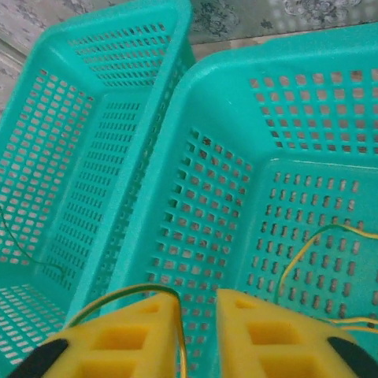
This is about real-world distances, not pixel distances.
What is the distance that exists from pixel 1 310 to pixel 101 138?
0.237 m

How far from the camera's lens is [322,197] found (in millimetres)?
241

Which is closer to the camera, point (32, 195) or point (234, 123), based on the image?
point (234, 123)

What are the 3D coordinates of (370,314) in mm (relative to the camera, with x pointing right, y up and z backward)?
(121, -84, -201)

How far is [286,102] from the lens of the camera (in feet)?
0.692

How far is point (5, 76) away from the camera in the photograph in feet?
1.917

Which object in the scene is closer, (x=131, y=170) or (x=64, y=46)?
(x=131, y=170)

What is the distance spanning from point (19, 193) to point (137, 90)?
20.3cm

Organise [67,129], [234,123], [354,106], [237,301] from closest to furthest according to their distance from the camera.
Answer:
[237,301], [354,106], [234,123], [67,129]

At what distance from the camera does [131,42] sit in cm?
32.7

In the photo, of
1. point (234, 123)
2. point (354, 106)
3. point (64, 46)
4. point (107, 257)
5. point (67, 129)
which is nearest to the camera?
point (354, 106)

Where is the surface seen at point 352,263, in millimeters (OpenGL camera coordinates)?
(117, -53, -217)

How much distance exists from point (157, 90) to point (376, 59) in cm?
14.2

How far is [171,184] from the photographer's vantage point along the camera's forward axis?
21.3 centimetres

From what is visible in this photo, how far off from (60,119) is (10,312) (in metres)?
0.246

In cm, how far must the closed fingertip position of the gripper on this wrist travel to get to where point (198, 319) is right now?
16.3

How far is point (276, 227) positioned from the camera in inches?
10.12

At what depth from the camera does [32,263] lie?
1.360ft

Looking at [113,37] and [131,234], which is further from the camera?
[113,37]

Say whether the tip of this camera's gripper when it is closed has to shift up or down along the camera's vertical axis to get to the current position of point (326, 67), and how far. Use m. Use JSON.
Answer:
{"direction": "up", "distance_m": 0.105}

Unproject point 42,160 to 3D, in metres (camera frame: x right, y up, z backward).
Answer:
(-0.196, 0.038, -0.411)

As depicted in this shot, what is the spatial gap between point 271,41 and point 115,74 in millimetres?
262

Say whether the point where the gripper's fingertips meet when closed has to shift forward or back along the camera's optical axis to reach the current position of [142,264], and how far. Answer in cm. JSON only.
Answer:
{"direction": "forward", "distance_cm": 10.9}

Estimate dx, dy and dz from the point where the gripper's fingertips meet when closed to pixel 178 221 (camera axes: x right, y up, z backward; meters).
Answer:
(-0.010, 0.012, -0.126)

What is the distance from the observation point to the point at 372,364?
0.055m

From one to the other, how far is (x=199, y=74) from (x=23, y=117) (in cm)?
28.2

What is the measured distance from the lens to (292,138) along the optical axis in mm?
243
